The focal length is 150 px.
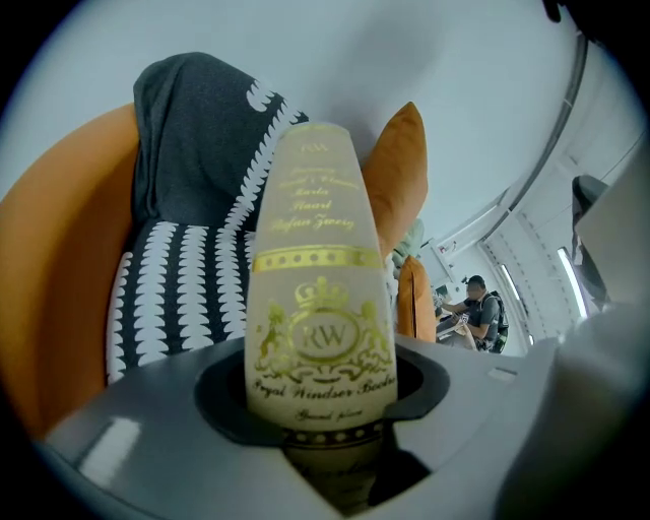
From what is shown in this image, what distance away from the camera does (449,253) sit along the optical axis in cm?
156.7

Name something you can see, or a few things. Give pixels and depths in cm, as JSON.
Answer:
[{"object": "book", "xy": [320, 295], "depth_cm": 6.6}]

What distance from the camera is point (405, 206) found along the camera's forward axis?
12.32 inches

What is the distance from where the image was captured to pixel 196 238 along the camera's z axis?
0.825 ft

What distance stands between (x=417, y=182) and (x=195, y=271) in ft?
1.61

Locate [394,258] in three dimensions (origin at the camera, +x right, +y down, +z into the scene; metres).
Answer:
(0.324, 0.002, 0.669)

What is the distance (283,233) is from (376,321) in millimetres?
63

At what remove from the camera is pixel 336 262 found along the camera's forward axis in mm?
71

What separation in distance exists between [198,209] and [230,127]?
166 millimetres

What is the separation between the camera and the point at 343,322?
0.06 m

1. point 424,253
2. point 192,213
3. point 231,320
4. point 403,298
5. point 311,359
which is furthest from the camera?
point 424,253

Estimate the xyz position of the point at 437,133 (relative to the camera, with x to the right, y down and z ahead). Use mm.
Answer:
(397, -438, 374)

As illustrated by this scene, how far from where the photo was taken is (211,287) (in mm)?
221

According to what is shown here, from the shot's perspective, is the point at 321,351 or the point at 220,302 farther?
the point at 220,302

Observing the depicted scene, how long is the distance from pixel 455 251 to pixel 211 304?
8.137 ft

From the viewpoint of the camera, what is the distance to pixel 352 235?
0.08m

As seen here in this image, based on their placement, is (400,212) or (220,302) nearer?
(220,302)

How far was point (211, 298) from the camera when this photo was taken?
8.34 inches
